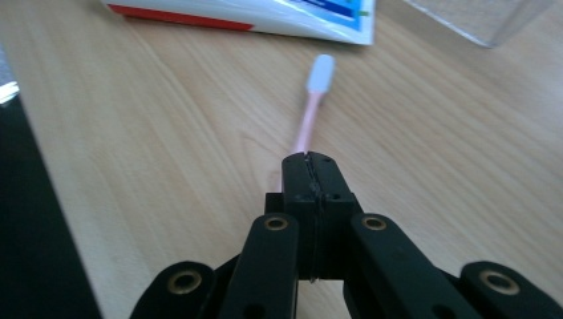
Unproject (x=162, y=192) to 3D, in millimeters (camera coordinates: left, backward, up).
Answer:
(62, -152, -17)

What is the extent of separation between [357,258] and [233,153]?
106 mm

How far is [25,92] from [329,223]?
0.734 feet

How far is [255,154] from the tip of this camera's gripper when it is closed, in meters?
0.053

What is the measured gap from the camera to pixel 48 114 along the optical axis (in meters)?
0.182

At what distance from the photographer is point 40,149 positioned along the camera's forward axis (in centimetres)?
17.0

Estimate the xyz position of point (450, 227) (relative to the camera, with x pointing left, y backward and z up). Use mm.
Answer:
(-81, -136, -32)

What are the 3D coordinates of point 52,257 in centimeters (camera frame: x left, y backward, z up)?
(11.2, -14.0, -4.8)

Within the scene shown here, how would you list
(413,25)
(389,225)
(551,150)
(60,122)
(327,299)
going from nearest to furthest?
(389,225), (327,299), (551,150), (60,122), (413,25)

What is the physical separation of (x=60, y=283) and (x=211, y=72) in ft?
0.462

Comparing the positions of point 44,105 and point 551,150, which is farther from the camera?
point 44,105

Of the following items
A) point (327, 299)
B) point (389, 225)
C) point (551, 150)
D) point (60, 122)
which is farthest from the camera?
point (60, 122)

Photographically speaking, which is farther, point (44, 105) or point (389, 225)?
point (44, 105)

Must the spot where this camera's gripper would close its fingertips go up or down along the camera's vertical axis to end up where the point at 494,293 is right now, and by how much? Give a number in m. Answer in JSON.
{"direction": "down", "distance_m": 0.017}

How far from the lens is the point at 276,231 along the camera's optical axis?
70 mm

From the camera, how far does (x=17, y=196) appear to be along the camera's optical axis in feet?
0.515

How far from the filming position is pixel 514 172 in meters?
0.147

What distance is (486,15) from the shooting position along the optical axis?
0.178 m

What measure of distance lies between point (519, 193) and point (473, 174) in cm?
2.2

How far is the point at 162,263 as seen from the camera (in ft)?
0.444

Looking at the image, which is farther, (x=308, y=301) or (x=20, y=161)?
(x=20, y=161)

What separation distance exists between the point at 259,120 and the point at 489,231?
0.424 feet

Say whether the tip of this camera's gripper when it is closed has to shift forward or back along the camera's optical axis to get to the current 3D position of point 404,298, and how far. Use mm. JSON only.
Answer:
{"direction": "back", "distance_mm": 63}

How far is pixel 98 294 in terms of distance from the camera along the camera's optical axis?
130 mm

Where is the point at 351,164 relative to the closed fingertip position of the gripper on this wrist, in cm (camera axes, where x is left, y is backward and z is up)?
(-2.9, -4.1, 0.6)

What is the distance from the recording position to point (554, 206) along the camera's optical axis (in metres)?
0.138

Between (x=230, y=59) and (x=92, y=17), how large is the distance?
0.408 ft
